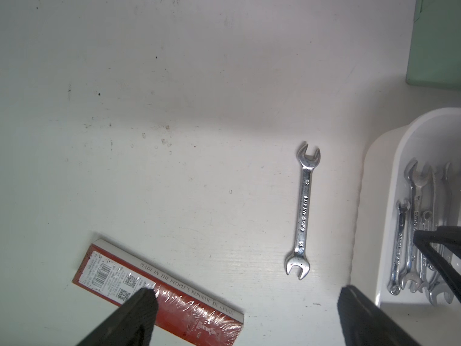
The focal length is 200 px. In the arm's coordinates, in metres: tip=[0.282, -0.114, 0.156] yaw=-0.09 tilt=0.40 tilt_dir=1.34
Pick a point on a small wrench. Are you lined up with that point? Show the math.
Small wrench: pixel (417, 178)
Spot straight below the gripper: (242, 215)
Error right in the image ≈ 0.212 m
Error up in the image ≈ 0.041 m
Image right, in the arm's axes = (cos(yaw), sin(yaw)) = (cos(-0.09), sin(-0.09)) = (0.996, -0.090)
Image up, in the arm's axes = (-sin(yaw), cos(yaw)) = (0.090, 0.996)
Move = error right · image right + error up · image up = 0.212 · (0.996, -0.090) + 0.041 · (0.090, 0.996) = (0.215, 0.022) m
Goal = tip + move = (0.282, -0.114) + (0.215, 0.022) = (0.497, -0.092) m
Length of the move = √(0.215² + 0.022²) = 0.216 m
Lined up (within 0.02 m)? 0.216 ≥ 0.02, so no
